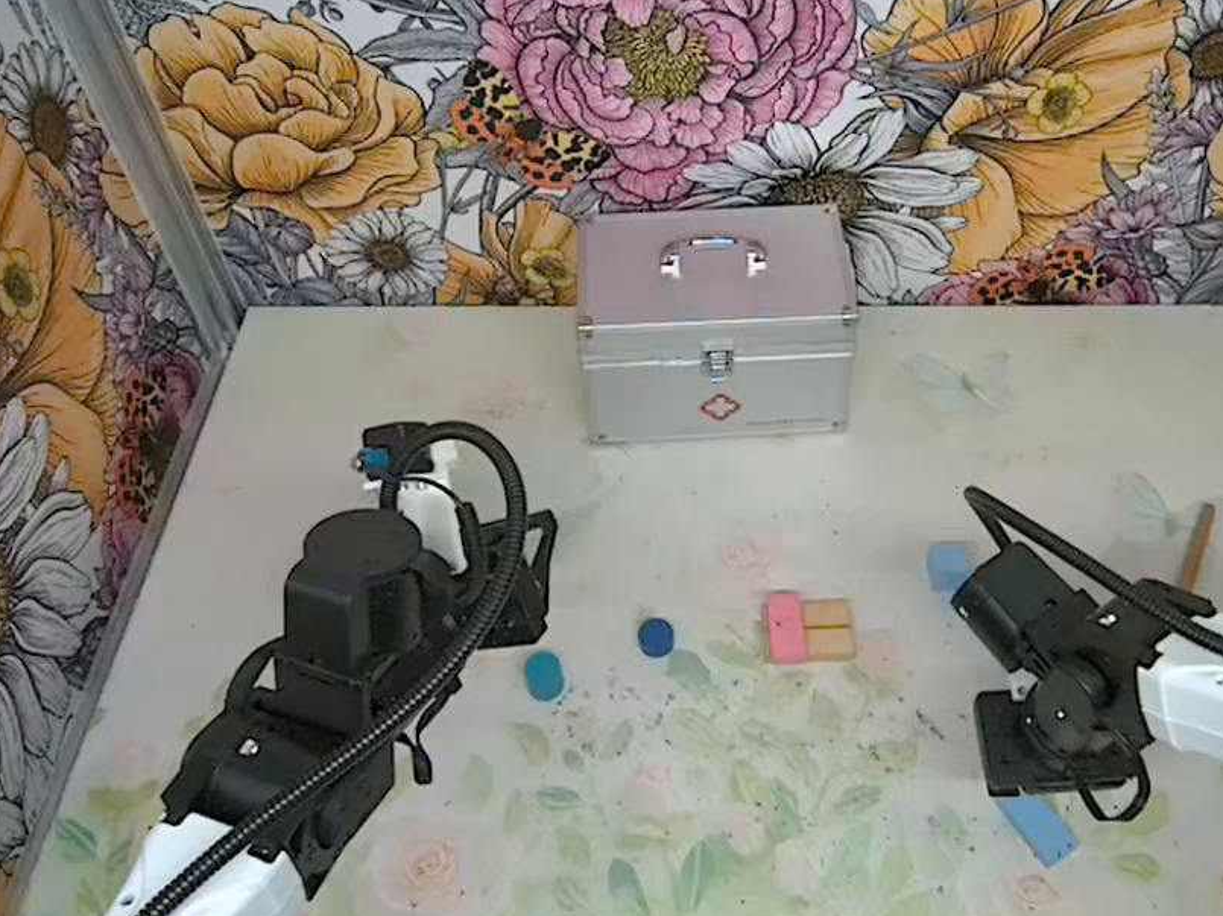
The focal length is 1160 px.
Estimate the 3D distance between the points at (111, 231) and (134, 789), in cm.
48.9
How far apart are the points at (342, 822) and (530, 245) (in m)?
0.753
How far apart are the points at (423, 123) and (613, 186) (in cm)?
18.8
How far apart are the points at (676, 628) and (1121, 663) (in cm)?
45.2
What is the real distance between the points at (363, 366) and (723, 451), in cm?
39.7
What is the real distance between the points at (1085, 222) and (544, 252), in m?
0.563
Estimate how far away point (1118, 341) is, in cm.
123.8
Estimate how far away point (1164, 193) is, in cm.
116.5
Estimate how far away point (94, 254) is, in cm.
101.2
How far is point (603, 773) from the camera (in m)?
0.914
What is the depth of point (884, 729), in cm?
93.7
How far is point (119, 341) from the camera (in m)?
1.058
